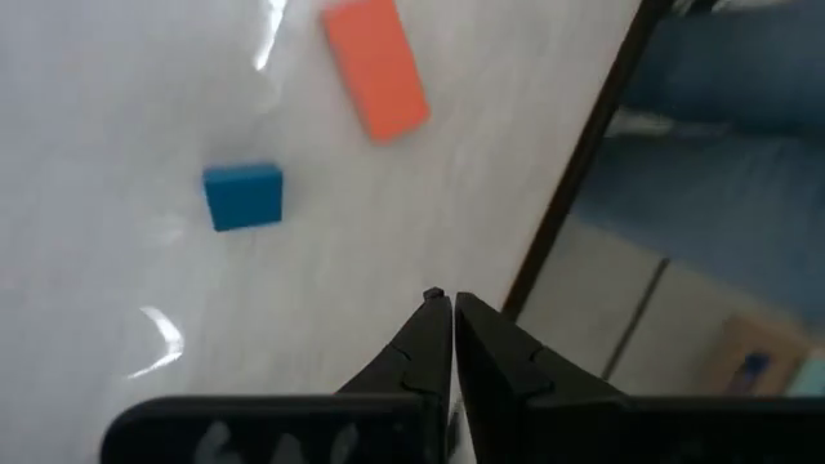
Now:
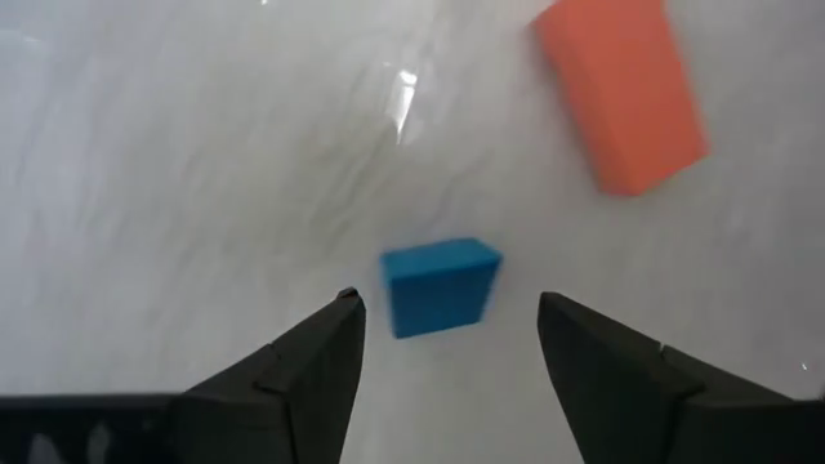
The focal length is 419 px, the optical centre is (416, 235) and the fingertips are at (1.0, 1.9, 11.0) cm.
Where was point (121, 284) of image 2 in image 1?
out of view
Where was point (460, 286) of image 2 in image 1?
[260, 193]
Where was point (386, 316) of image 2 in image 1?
[208, 214]
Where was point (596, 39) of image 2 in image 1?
[357, 32]
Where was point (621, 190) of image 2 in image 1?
[375, 135]
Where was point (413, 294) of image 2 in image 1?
[224, 198]
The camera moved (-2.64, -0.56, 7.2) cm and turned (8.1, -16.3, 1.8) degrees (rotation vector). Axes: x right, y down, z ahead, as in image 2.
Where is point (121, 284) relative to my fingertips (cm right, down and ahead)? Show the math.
Same point in image 1: out of view, so can't triangulate
Depth ~ 11.9 cm
Right of the camera = (x - centre x) * depth / focal length = (121 - 416) * 11.9 / 419 = -8.4 cm
Down from the camera = (y - centre y) * depth / focal length = (284 - 235) * 11.9 / 419 = 1.4 cm
From the fingertips = (right, down, depth) - fingertips = (-8.4, 1.4, 11.9) - (1.0, 1.9, 11.0) = (-9.4, -0.5, 0.9) cm
Between the fingers? no
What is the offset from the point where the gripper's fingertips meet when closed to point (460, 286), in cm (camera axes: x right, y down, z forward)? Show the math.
Same point in image 1: (260, 193)
Lens distortion: small
Without the rotation = (260, 193) rotated by (-8.1, 16.3, -1.8) degrees = (386, 256)
Disparity in x = 386 - 460 = -74 px
Pixels from centre = 386 - 416 = -30 px
Depth = (focal length * move right - pixels from centre * move ahead) / disparity = (419 * (-2.64) - (-30) * 7.2) / (-74) = (-1106.16 - (-216)) / (-74) = -890.16 / (-74) = 12.0 cm
Right of the camera = (x - centre x) * depth / focal length = (460 - 416) * 12.0 / 419 = 1.3 cm
Down from the camera = (y - centre y) * depth / focal length = (286 - 235) * 12.0 / 419 = 1.5 cm
From the fingertips = (right, down, depth) - fingertips = (1.3, 1.5, 12.0) - (1.0, 1.9, 11.0) = (0.3, -0.4, 1.0) cm
Between the fingers? maybe
